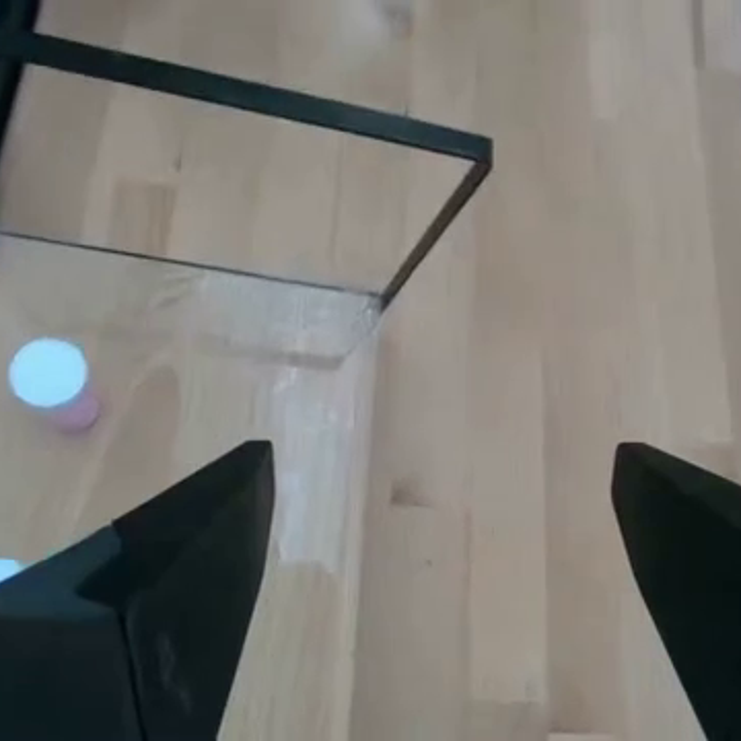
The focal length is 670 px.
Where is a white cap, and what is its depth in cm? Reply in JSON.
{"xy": [50, 367], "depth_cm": 24.6}
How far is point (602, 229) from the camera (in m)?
0.468
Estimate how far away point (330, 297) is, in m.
0.351
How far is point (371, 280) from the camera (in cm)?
41.0
